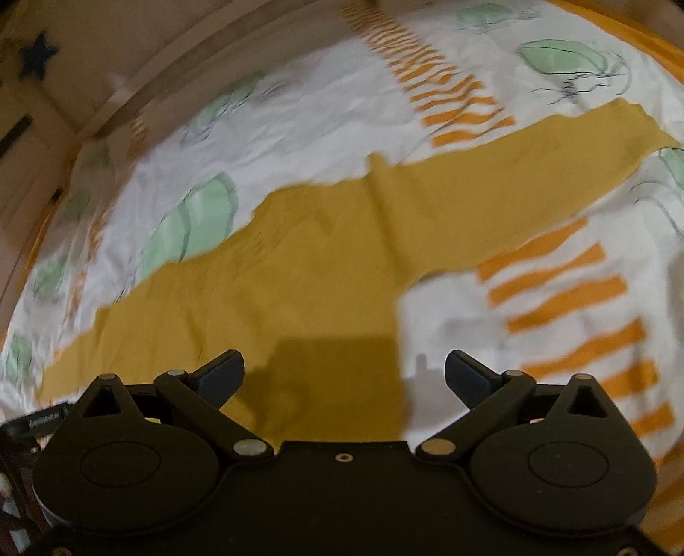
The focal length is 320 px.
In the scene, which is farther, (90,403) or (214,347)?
(214,347)

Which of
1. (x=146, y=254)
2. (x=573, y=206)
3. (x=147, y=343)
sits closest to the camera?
(x=573, y=206)

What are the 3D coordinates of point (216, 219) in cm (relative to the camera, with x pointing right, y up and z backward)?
(-16.9, 8.0, -38.9)

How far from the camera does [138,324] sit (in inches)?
13.58

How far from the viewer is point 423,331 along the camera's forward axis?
0.205m

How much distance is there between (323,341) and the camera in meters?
0.224

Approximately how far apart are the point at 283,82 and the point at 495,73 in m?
0.422

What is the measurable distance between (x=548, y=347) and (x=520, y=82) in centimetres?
30.9

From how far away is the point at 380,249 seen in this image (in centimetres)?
24.1

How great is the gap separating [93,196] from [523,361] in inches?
40.94

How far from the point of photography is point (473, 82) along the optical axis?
31.5cm

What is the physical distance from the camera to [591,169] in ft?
0.646

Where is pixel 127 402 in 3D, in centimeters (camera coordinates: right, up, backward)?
(-5.6, -3.1, -6.4)

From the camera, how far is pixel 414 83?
0.354m

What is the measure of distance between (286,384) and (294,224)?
6.00 inches

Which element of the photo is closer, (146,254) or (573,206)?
(573,206)

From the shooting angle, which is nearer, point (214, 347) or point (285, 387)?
point (285, 387)

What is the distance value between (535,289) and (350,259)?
13.8 cm

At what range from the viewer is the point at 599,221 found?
0.177 metres

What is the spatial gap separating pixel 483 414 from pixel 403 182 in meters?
0.234

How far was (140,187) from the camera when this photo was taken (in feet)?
2.024

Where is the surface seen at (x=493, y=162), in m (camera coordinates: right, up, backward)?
(0.130, 0.105, -0.247)

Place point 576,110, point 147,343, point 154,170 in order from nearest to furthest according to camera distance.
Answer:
point 576,110 < point 147,343 < point 154,170
